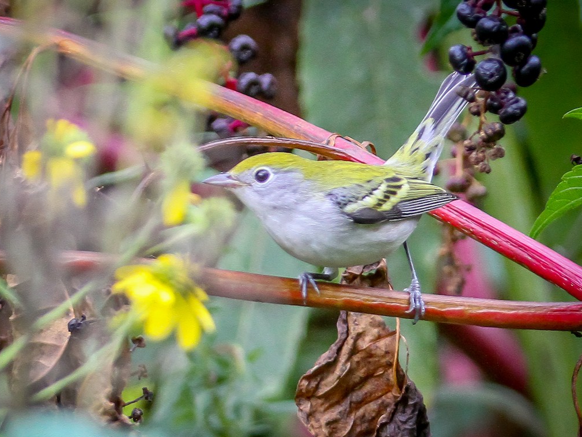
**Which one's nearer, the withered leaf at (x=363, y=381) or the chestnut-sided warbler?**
withered leaf

